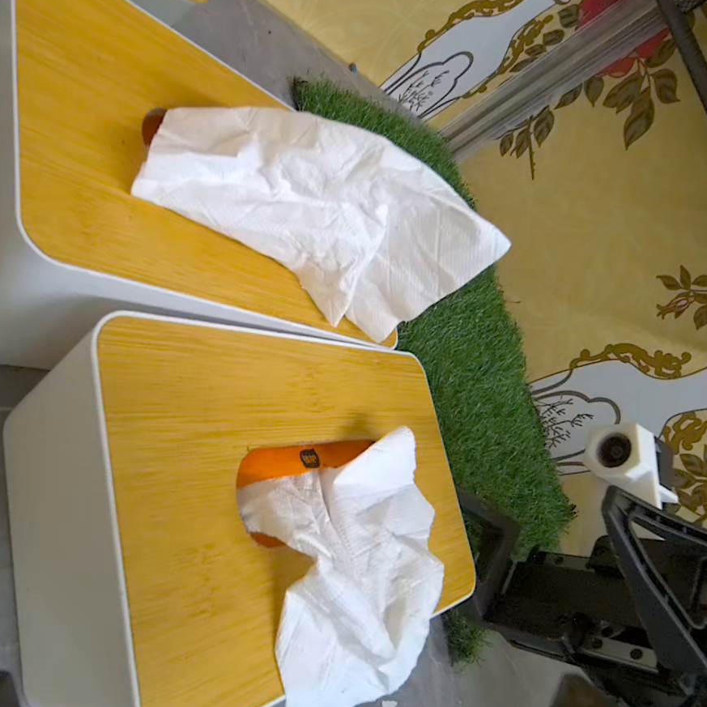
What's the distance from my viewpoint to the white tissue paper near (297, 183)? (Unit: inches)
8 inches.
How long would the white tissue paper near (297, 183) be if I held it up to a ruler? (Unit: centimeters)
13 centimeters.
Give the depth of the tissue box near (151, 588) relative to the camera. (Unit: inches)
6 inches.
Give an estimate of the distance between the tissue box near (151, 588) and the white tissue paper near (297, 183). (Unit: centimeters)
15 centimeters.
